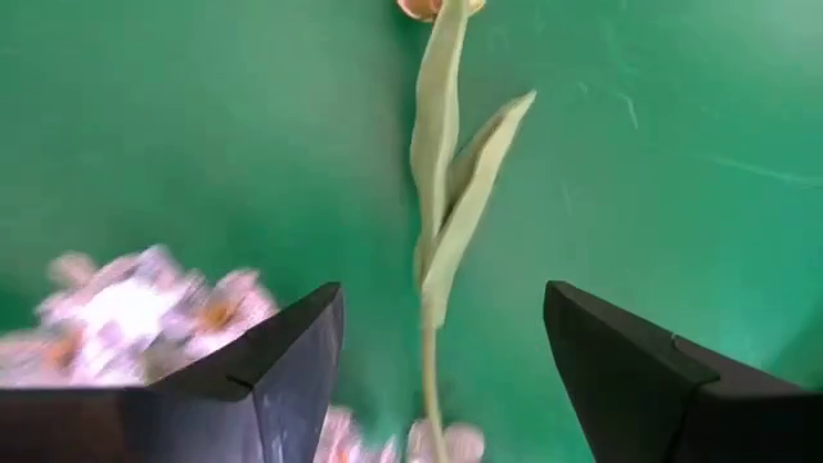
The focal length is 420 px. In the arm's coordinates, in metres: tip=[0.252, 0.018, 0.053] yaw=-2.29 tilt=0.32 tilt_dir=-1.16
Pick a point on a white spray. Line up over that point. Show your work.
White spray: pixel (142, 309)
Going straight down, the gripper lands at: (419, 270)
Offset right in the image ≈ -0.099 m
Offset up in the image ≈ -0.013 m
Image right, in the arm's axes = (cos(yaw), sin(yaw)) = (cos(-2.29), sin(-2.29)) = (-0.659, -0.752)
Image up, in the arm's axes = (-sin(yaw), cos(yaw)) = (0.752, -0.659)
Move = offset right * image right + offset up * image up = -0.099 * (-0.659, -0.752) + (-0.013) * (0.752, -0.659) = (0.055, 0.083) m
Target = tip + move = (0.252, 0.018) + (0.055, 0.083) = (0.307, 0.101) m
Length of the move = sqrt(0.055^2 + 0.083^2) = 0.100 m
Lined up already (within 0.02 m)? 0.100 >= 0.02, so no
